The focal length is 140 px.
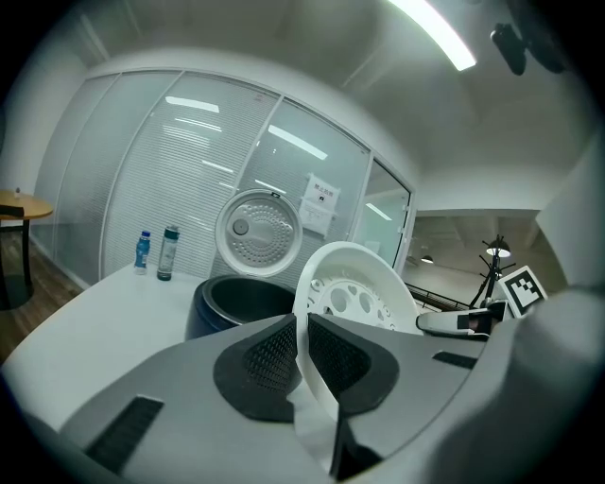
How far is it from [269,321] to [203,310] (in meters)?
0.17

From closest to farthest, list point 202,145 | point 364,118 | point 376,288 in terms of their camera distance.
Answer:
point 376,288, point 202,145, point 364,118

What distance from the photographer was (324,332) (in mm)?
86

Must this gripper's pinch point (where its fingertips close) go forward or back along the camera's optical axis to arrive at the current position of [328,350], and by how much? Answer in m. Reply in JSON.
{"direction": "back", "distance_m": 0.029}

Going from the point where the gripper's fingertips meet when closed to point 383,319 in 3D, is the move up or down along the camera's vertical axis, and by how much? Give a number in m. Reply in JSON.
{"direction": "down", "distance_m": 0.052}

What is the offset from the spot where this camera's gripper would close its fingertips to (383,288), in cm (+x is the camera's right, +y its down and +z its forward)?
(11.4, 1.3, 8.3)

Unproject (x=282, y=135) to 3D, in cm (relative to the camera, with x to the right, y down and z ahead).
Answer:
(-17.1, -94.3, 106.3)

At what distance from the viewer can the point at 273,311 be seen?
0.39 m

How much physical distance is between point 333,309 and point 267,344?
0.09m

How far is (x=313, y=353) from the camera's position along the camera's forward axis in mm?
96

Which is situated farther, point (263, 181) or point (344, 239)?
point (344, 239)

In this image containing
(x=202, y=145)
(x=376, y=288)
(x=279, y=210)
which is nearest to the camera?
(x=376, y=288)

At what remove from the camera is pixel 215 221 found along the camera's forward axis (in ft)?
3.17

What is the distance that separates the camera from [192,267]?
3.047ft

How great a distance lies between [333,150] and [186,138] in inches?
51.15

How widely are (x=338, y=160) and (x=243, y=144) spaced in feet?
2.91

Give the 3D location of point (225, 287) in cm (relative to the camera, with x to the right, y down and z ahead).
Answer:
(-19.1, 10.9, 32.6)

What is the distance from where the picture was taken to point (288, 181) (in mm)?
1131

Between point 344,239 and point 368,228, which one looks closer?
point 344,239

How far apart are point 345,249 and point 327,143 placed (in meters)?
1.46

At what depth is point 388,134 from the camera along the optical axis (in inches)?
57.74

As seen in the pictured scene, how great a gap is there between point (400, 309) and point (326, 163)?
136.3cm

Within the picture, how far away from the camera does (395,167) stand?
156.1 cm

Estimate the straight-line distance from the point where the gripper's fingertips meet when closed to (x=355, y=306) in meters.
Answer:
0.08

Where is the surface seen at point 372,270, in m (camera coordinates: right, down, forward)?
(0.100, 0.037, 0.189)

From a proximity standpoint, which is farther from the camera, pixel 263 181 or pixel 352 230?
pixel 352 230

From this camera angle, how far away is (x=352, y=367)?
0.200 feet
